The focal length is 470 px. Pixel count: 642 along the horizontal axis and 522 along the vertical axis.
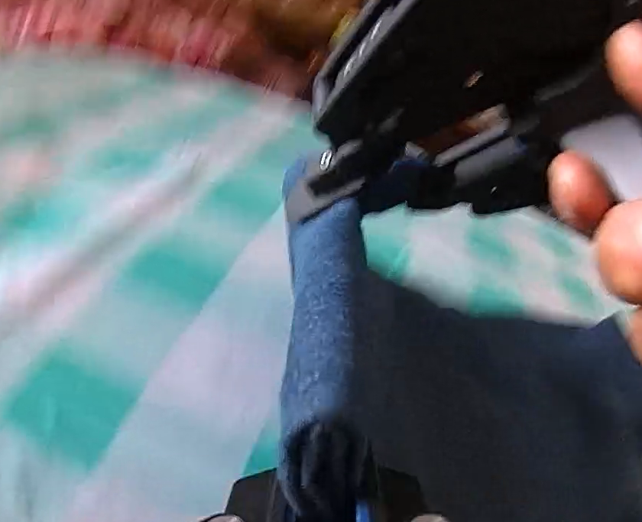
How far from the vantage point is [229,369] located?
235 mm

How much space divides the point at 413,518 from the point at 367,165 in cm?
10.6

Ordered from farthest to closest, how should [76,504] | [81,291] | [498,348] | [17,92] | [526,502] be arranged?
1. [17,92]
2. [498,348]
3. [81,291]
4. [526,502]
5. [76,504]

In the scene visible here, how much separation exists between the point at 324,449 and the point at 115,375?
0.545 ft

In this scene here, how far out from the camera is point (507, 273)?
0.425 metres

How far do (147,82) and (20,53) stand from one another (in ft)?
0.775

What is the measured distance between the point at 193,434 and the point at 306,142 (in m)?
0.401

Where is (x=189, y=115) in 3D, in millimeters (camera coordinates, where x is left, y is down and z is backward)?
(149, -168, -506)

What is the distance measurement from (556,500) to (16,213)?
0.387 meters

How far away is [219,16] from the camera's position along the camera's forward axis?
3.818ft

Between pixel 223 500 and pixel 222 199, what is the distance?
9.97 inches

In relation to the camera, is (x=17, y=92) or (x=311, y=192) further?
(x=17, y=92)

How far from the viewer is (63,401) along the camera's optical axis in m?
0.188

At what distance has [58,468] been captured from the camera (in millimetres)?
162

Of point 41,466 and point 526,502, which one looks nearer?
point 41,466

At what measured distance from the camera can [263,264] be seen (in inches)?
12.49

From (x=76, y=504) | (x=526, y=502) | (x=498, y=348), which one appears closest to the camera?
(x=76, y=504)

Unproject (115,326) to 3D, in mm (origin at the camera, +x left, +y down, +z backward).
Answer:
(111, 33, -234)

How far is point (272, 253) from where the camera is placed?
0.332 meters

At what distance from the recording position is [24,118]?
391mm

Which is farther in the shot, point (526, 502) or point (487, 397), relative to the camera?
point (487, 397)

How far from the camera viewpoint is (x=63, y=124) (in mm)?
405

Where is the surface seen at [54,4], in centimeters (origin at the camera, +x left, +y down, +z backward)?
(68.3, -69.0, -94.4)
